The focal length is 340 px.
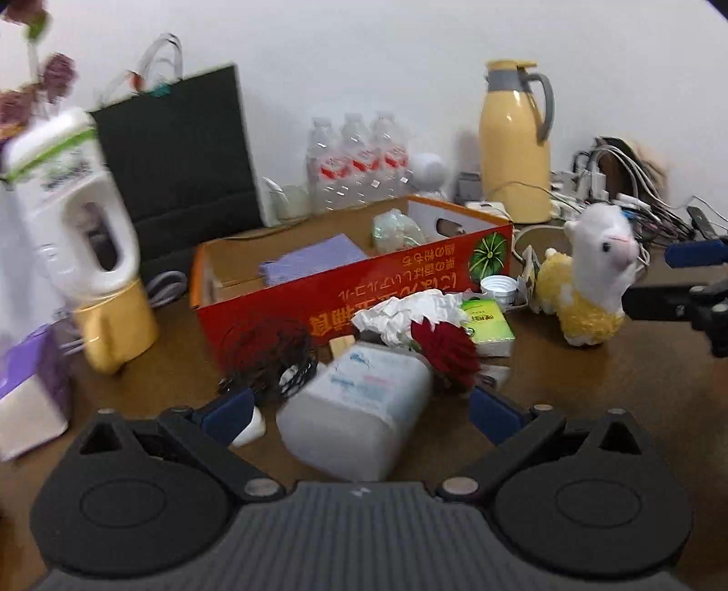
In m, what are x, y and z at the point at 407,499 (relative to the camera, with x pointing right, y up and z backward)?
(0.008, -0.037, -0.056)

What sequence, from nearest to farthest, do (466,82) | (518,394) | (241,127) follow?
(518,394) → (241,127) → (466,82)

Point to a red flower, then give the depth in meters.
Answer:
(444, 350), 0.215 meters

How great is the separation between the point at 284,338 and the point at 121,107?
435 millimetres

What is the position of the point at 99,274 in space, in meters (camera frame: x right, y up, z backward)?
(-0.288, 0.032, -0.288)

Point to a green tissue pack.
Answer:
(487,325)

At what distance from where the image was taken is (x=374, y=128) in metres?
0.589

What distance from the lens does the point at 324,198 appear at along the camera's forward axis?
0.583 m

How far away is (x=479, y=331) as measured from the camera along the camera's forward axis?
259 mm

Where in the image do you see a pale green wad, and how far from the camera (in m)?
(396,227), 0.457 m

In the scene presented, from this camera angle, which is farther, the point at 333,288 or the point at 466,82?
the point at 466,82

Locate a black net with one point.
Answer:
(269, 350)

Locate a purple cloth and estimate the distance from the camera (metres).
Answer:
(314, 259), 0.449 metres

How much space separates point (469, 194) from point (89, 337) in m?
0.723

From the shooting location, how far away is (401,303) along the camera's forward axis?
0.286 m

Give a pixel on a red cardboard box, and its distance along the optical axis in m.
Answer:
(355, 291), 0.291 m

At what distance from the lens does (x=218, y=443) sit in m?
0.074

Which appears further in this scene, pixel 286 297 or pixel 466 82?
pixel 466 82

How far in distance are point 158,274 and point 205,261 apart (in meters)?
0.137

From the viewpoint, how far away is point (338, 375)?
0.646 ft

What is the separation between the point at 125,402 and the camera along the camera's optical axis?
253 mm

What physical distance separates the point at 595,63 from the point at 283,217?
116.1cm

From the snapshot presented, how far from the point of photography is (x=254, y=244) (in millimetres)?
457
